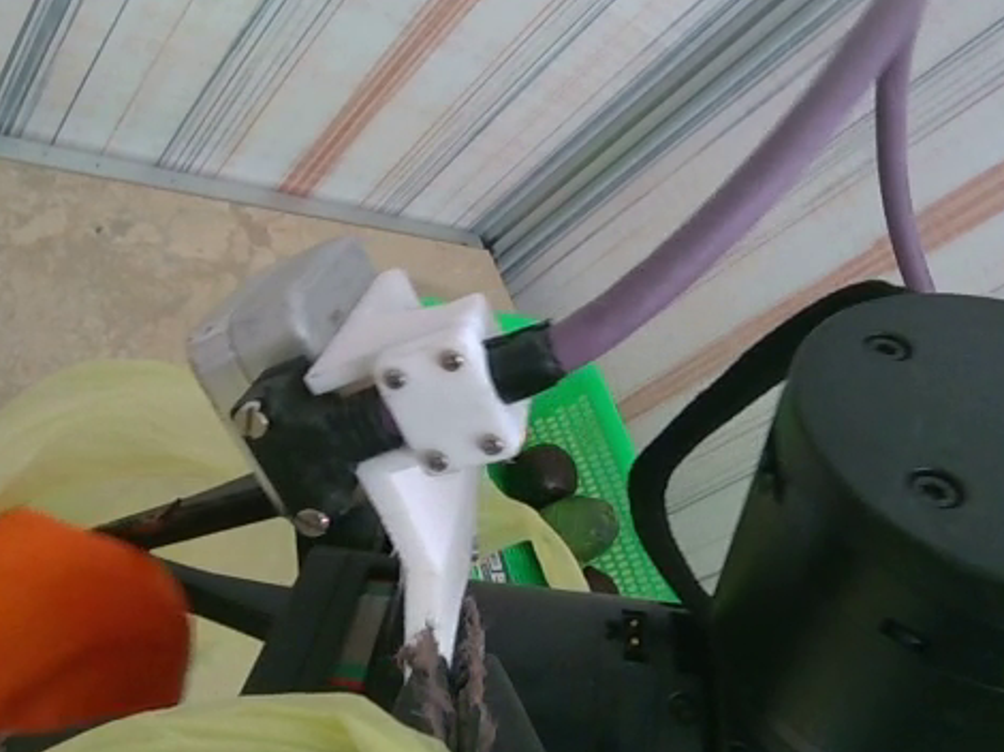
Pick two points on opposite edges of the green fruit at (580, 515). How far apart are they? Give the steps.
Real size ~ 5.2 cm
Edges: (567, 498), (605, 547)
Size in the image = sqrt((605 - 567)**2 + (547 - 498)**2) = 62 px
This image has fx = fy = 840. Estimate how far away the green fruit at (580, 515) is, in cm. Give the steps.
Depth = focal length * real size / size in the image = 840 * 5.2 / 62 = 70.5 cm
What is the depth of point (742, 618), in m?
0.132
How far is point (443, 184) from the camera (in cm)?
88.0
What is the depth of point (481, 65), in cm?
73.2
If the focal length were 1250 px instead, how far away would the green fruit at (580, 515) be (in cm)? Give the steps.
Depth = focal length * real size / size in the image = 1250 * 5.2 / 62 = 104.8 cm
